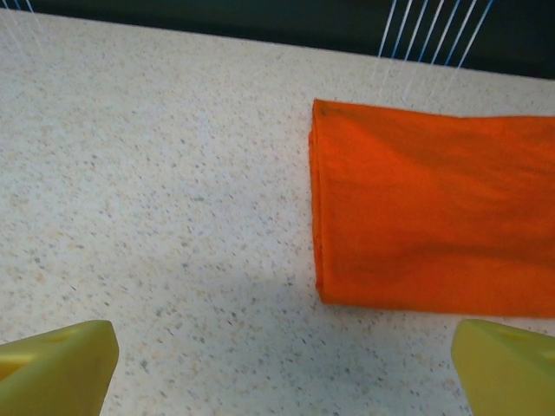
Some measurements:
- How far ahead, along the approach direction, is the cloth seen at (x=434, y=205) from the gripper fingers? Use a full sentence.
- The axial distance from the jaws to the cloth seen at (x=434, y=205) is 0.176 m.
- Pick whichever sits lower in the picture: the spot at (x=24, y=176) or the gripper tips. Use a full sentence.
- In the picture, the gripper tips appear lower than the spot at (x=24, y=176).
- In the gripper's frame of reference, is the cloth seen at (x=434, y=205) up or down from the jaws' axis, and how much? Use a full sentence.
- In the gripper's frame, the vertical correction needed to align with the cloth seen at (x=434, y=205) is 0.043 m down.
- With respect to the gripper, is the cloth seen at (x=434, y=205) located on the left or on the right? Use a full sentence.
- To center on the cloth seen at (x=434, y=205), the arm must translate right.
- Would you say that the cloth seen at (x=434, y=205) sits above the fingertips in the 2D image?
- Yes.
